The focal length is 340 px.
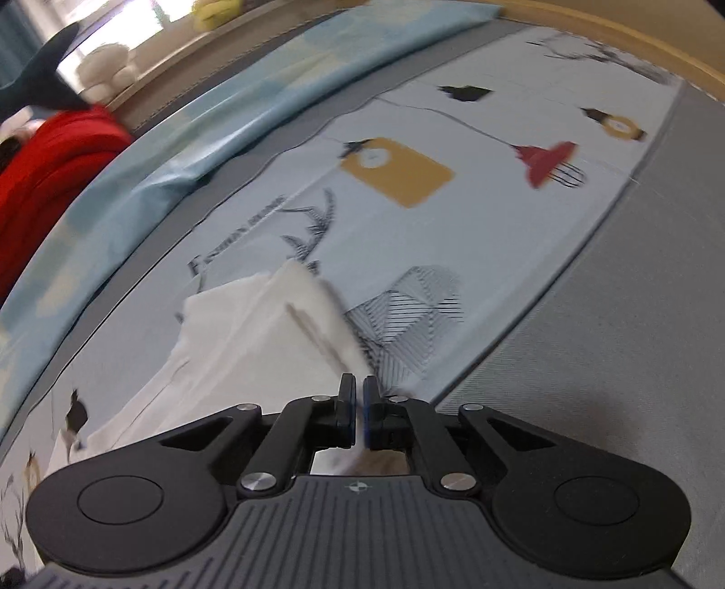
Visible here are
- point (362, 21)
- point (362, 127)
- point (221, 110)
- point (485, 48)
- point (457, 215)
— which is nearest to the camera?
point (457, 215)

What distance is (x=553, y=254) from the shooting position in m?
0.208

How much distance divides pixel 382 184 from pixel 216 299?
17.7cm

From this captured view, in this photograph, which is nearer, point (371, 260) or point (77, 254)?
point (371, 260)

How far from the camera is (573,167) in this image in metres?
0.239

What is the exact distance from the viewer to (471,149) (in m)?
0.285

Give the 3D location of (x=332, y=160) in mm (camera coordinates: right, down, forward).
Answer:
(-29, -153, 336)

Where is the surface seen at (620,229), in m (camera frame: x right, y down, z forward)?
(0.198, -0.057, 0.198)

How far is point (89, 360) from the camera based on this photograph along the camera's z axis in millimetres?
315

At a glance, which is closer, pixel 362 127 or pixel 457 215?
pixel 457 215

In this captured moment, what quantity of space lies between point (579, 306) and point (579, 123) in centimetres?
22.9

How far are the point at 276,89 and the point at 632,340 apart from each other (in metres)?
0.610

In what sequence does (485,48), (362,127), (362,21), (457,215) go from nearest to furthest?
(457,215), (362,127), (485,48), (362,21)

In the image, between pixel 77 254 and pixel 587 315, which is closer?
pixel 587 315

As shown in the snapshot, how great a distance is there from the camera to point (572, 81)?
0.309m

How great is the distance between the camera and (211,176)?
0.410 meters

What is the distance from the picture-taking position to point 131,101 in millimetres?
727

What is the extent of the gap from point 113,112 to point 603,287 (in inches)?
47.72

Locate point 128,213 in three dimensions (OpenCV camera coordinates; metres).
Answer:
(-0.327, -0.129, 0.384)

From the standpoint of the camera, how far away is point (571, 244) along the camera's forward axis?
207 millimetres

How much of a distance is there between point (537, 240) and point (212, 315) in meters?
0.261

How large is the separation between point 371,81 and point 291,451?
1.681 feet

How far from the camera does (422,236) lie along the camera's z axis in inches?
9.82
